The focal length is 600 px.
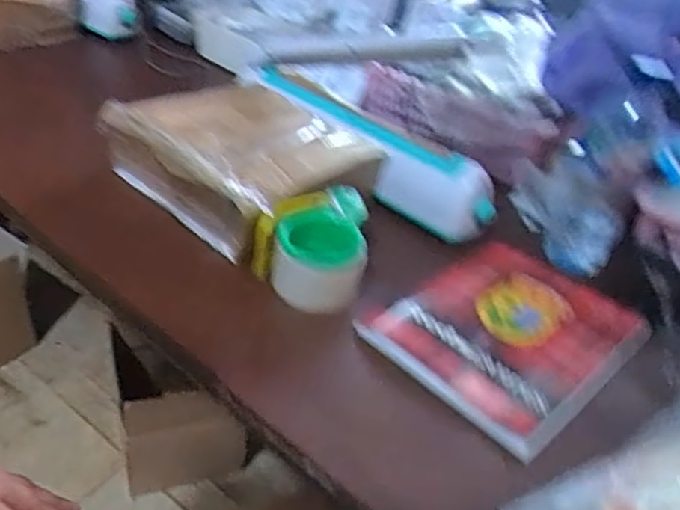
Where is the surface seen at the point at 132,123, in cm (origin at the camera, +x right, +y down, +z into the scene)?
(-22.4, -14.2, 64.1)

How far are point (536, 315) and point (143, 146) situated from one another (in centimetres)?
43.8

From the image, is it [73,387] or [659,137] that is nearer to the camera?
[659,137]

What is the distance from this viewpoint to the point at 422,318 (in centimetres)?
56.2

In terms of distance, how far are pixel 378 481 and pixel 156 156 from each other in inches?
15.34

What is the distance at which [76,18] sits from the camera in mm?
1076

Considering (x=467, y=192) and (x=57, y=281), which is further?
(x=57, y=281)

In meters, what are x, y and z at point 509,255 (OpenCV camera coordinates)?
(0.191, 0.000, 0.682)

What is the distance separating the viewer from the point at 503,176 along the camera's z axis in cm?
84.1

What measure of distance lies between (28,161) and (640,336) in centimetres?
92.4

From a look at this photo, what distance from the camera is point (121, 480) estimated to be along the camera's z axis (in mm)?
1220

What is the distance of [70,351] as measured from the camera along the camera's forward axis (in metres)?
1.448

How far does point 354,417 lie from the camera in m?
0.466

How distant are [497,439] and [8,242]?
3.963ft

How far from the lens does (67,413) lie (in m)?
1.280

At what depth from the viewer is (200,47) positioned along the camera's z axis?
3.576 ft

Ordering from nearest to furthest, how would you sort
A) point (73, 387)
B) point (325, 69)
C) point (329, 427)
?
1. point (329, 427)
2. point (325, 69)
3. point (73, 387)

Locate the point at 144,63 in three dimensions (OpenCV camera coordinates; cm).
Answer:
(-34.6, -33.9, 105.5)

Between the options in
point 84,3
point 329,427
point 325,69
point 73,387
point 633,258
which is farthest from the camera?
point 73,387

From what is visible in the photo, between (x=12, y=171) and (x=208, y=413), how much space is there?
1.756 feet

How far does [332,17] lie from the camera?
115.9 cm

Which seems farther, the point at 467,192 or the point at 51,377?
the point at 51,377

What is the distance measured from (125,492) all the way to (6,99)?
2.529 ft
